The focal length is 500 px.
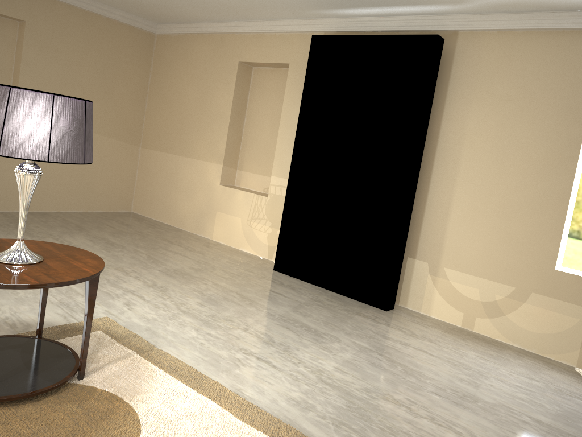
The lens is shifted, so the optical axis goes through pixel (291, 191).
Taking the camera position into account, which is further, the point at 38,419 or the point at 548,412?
the point at 548,412

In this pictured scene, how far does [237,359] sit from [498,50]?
9.42 feet

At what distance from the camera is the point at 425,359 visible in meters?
3.07

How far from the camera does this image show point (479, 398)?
2658 millimetres

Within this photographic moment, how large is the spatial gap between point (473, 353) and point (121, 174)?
15.0 ft

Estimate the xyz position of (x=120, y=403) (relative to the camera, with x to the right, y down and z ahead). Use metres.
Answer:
(-0.68, 0.85, 2.02)

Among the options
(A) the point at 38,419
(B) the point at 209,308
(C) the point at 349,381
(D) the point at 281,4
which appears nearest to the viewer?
(A) the point at 38,419

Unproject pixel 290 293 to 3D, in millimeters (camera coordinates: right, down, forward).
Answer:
(-2, 808, 3978)

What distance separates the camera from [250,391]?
91.5 inches

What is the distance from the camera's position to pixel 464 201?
3.86 m

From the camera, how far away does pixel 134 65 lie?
19.9 ft

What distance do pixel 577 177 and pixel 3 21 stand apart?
210 inches

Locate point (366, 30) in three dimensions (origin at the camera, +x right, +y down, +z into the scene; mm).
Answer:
(659, -1397, 4372)

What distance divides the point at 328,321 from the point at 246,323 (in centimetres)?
61

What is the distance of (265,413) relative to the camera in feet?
6.99

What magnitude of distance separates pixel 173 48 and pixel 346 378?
4.64 m

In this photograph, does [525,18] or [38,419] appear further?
[525,18]

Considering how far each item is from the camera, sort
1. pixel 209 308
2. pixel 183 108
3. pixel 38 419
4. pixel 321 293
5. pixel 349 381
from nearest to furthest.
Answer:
pixel 38 419, pixel 349 381, pixel 209 308, pixel 321 293, pixel 183 108

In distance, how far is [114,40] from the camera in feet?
19.1

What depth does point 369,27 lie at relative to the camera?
14.3 feet

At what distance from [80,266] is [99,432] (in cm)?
65

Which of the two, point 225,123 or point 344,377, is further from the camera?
point 225,123

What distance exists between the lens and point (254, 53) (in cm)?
522
